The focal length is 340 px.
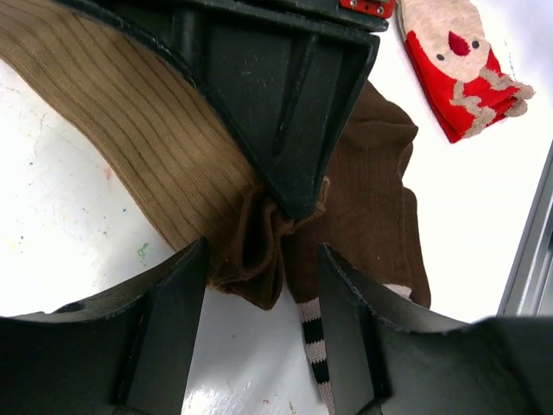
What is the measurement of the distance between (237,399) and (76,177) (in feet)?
0.419

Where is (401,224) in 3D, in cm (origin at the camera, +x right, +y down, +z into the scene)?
(7.5, 0.9, 20.0)

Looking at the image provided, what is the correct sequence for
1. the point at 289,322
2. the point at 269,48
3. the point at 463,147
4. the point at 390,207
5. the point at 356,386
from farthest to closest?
the point at 463,147 → the point at 390,207 → the point at 289,322 → the point at 269,48 → the point at 356,386

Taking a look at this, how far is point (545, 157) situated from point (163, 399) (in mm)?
335

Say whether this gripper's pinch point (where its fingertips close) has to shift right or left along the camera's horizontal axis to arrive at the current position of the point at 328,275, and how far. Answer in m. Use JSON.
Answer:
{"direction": "right", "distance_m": 0.024}

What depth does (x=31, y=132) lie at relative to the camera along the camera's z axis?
147 mm

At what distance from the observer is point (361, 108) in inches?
8.22

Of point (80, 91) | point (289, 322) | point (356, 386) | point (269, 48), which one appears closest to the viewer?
point (356, 386)

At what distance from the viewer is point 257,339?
169 millimetres

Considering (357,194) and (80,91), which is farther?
(357,194)

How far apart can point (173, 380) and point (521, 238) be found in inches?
10.51

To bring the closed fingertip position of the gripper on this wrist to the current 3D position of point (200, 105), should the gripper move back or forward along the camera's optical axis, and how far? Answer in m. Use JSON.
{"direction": "forward", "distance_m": 0.021}

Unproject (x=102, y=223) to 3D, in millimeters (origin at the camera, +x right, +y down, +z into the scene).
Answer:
(-78, 6, 152)

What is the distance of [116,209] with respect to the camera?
15.5 centimetres

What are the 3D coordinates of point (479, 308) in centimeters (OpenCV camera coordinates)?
(13.7, 6.6, 22.6)

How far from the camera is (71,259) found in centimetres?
14.5

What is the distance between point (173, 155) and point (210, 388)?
11.1 cm

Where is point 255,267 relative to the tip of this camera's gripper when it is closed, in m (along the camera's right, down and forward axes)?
(-0.003, 0.008, 0.004)

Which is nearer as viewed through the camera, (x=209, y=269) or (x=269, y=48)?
(x=269, y=48)

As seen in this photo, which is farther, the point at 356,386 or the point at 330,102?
the point at 330,102

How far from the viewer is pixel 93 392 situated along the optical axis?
0.205 ft

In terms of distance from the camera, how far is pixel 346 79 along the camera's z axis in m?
0.122

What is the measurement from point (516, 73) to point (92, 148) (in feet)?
1.073

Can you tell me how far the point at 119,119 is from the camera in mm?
157

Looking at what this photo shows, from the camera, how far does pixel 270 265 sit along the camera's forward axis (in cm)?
16.0

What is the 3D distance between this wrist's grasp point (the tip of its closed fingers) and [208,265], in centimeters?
2.4

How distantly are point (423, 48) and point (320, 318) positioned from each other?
7.64 inches
